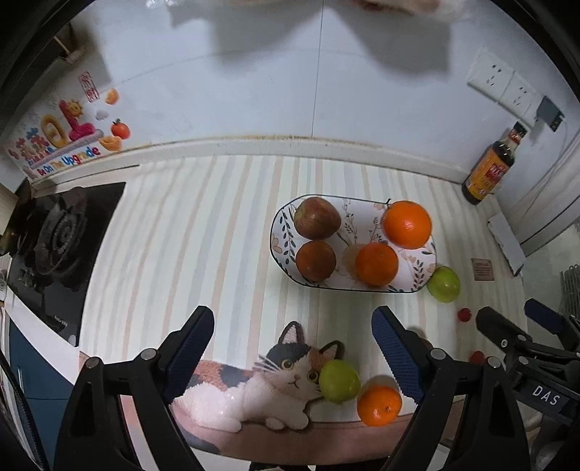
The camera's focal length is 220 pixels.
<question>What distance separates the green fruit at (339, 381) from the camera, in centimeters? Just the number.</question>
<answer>22.8</answer>
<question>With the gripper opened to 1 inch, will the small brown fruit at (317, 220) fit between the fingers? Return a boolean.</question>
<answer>False</answer>
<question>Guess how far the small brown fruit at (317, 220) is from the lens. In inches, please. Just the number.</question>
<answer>11.8</answer>
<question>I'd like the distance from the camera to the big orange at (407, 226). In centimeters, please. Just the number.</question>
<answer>29.2</answer>
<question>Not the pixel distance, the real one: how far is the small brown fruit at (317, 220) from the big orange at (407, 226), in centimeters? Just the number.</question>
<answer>13.5</answer>
